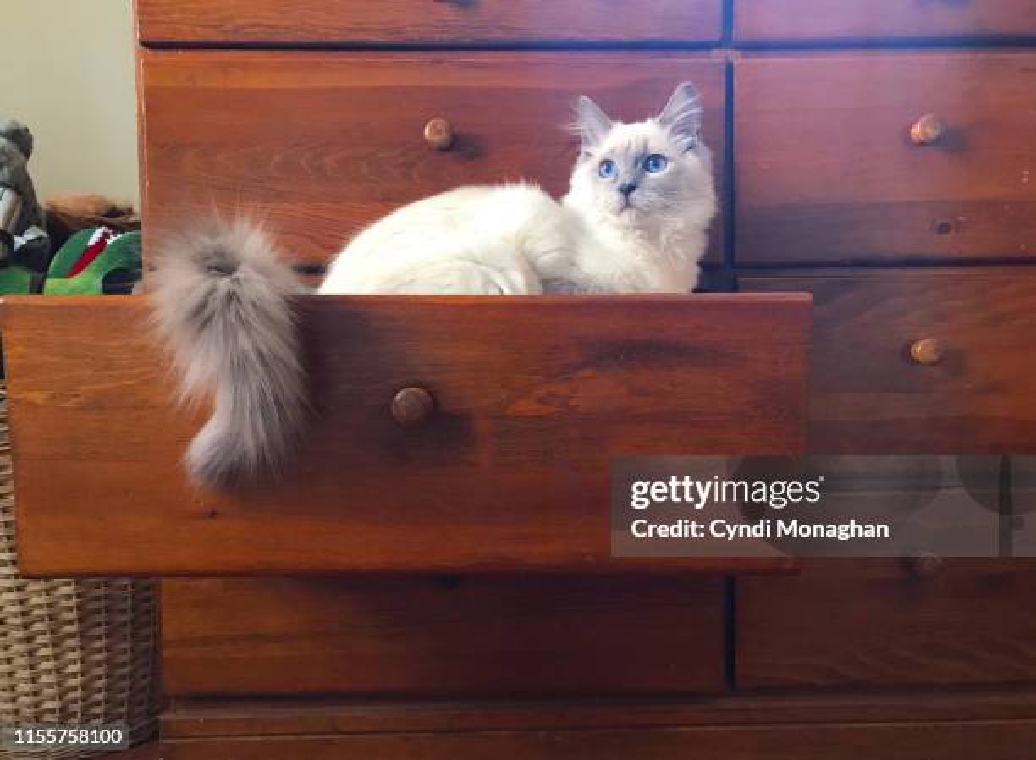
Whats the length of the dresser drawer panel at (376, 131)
0.7 m
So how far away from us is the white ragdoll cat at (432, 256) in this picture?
1.3 m
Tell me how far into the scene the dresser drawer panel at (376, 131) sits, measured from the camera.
1.4 m
